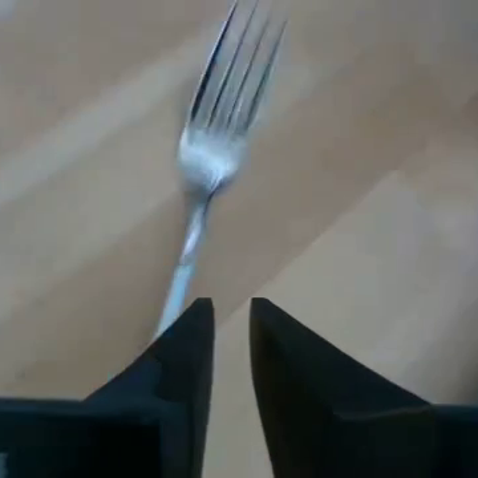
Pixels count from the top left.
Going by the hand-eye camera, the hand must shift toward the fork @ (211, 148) up.
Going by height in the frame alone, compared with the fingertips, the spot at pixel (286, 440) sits lower.
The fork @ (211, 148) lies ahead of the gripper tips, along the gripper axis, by 8.0 cm.
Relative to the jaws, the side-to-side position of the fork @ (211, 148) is 0.1 cm to the left.
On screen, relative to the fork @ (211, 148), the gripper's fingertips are lower.
